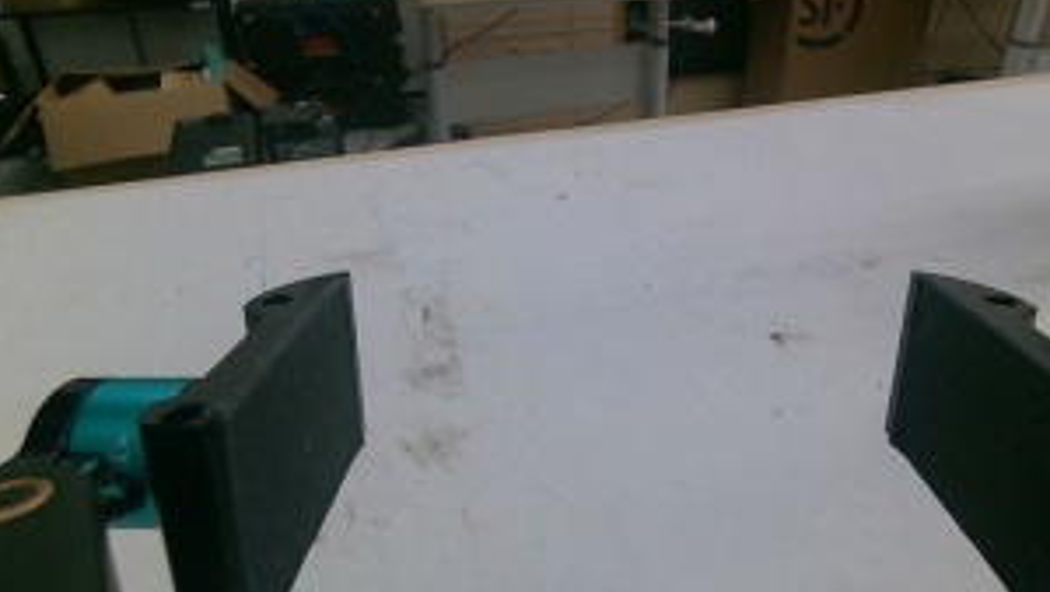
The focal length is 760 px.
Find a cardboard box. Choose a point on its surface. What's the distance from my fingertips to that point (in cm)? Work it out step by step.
Where the fingertips would meet: at (625, 361), depth ≈ 11.4 cm
Cardboard box: at (841, 26), depth ≈ 242.2 cm
Forward = object depth - fingertip depth = 242.2 - 11.4 = 230.8 cm
Right of the fingertips ≈ 88.9 cm
Down from the fingertips ≈ -92.0 cm
Straight-line distance = √(forward² + right² + down²) = √(230.8² + 88.9² + (-92.0)²) = 263.9 cm
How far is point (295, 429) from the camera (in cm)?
8.3
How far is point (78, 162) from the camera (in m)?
2.110
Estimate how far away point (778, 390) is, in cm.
24.1
